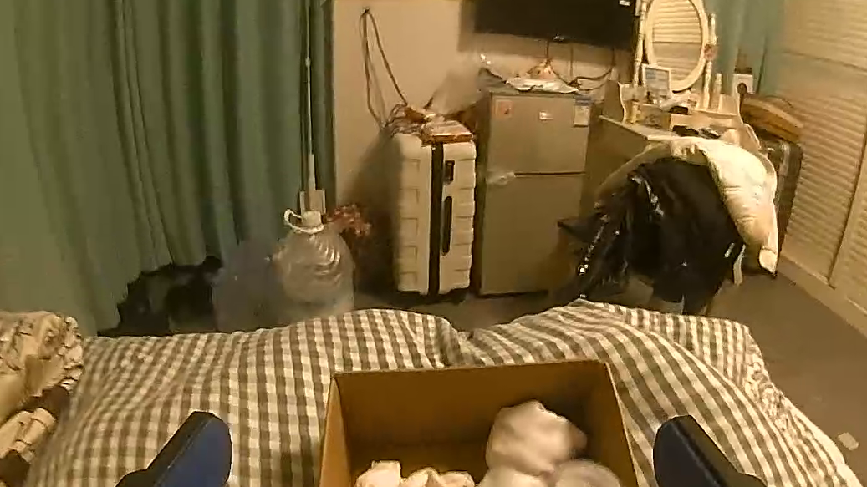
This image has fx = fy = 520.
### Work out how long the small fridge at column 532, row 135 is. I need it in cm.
79.8

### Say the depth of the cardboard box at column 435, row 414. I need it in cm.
42.6

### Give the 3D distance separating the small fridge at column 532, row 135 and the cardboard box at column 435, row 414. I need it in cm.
155.7

